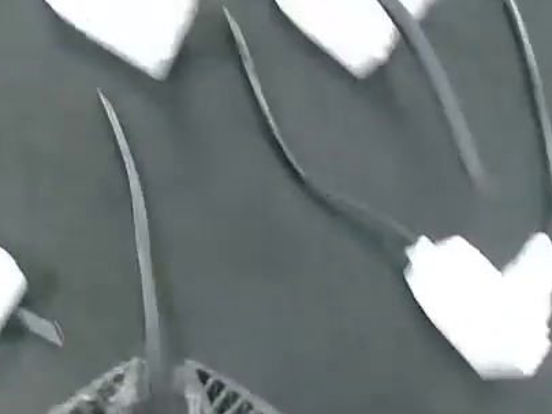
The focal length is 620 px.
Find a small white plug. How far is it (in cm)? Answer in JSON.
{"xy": [492, 313], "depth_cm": 24.5}
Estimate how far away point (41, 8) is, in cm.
23.8
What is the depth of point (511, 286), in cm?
25.7
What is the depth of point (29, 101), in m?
0.233
